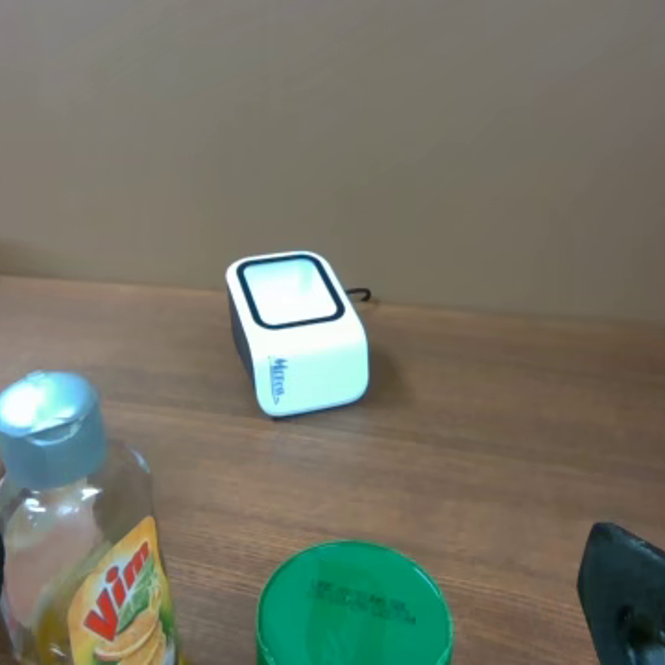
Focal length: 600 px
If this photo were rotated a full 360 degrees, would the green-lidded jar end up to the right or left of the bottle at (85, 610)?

Right.

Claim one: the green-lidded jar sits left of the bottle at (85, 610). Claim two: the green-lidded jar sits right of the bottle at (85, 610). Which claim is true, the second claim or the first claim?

The second claim.

